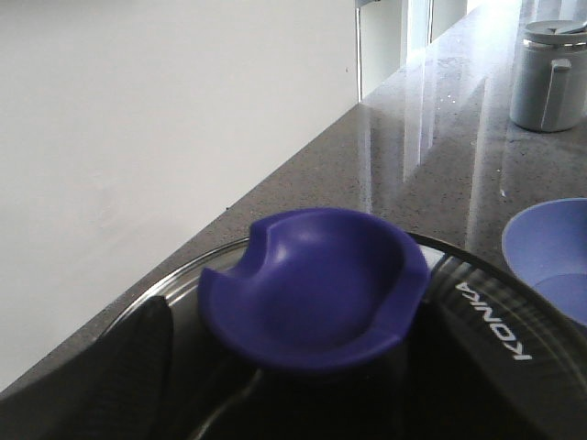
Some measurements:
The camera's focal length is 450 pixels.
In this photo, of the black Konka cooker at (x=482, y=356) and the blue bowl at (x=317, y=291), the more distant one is the blue bowl.
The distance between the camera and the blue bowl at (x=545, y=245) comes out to 35.4 cm.
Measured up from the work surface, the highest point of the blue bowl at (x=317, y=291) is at 18.9 cm.
